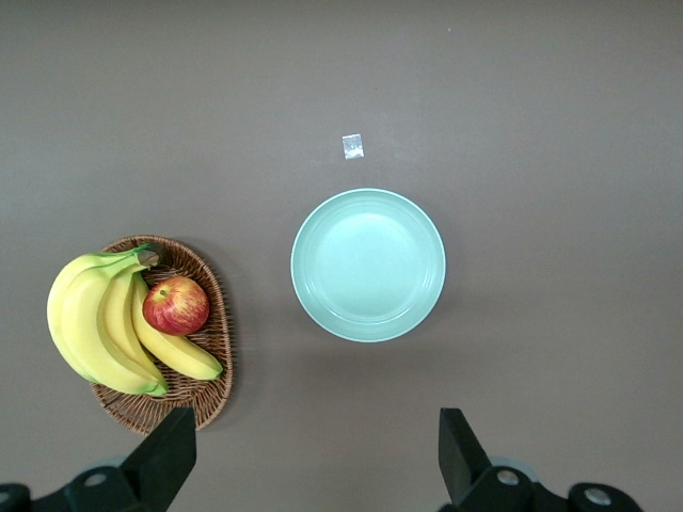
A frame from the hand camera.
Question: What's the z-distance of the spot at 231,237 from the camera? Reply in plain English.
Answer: The camera is separated from the spot at 231,237 by 56.0 centimeters.

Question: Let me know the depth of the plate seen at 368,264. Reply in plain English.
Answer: The range from the camera to the plate seen at 368,264 is 54.6 centimeters.

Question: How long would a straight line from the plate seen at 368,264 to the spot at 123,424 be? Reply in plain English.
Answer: The segment joining the plate seen at 368,264 and the spot at 123,424 has a length of 40.5 centimeters.

